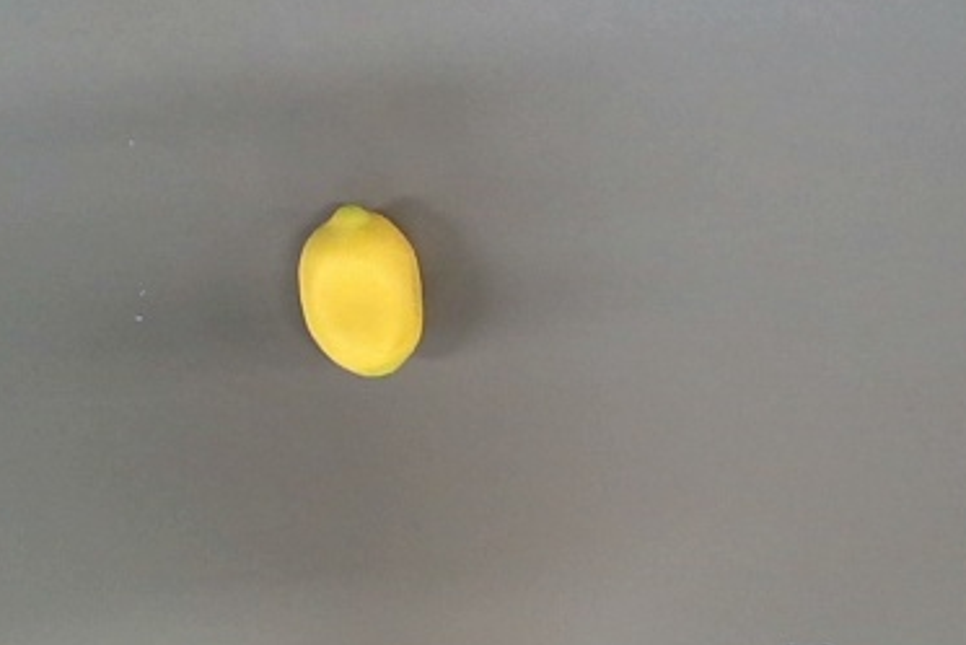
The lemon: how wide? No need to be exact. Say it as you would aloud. sixty millimetres
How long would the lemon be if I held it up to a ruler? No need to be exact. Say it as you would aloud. eighty-six millimetres
